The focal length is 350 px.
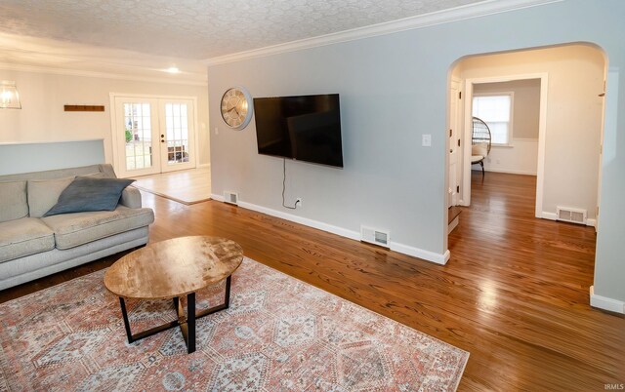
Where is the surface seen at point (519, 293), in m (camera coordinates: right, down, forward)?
(1.71, 0.80, 2.88)

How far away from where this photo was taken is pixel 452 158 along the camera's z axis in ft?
16.4

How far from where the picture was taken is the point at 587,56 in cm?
427

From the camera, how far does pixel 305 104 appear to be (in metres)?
4.05

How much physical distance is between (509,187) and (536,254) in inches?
144

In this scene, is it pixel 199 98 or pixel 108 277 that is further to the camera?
pixel 199 98

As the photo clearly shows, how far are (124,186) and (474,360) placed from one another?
11.9ft

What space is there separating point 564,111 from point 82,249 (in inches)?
226

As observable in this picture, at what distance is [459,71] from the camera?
5.12 m

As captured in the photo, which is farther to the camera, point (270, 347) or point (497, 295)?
point (497, 295)

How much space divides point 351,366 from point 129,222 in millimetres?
2718

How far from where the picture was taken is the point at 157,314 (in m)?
2.58

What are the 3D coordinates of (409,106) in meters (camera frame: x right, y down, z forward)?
(0.96, -0.88, 3.44)

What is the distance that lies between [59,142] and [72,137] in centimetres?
369

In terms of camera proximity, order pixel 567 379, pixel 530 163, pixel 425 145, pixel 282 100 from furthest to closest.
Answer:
pixel 530 163
pixel 282 100
pixel 425 145
pixel 567 379

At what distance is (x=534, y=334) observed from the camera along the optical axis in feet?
7.61

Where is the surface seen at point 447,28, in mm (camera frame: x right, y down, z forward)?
(1196, -1481, 3082)

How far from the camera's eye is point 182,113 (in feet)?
29.7

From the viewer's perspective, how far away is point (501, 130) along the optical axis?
28.2 ft

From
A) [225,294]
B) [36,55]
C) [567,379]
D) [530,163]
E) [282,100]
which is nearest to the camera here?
[567,379]

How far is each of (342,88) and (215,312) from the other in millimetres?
2700

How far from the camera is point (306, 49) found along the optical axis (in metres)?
4.22
